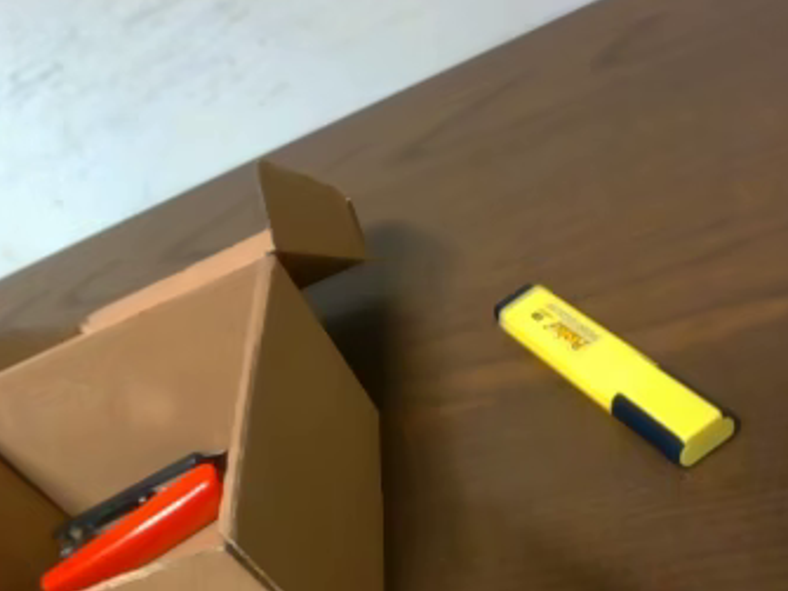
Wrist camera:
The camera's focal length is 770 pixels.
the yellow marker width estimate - 24 millimeters
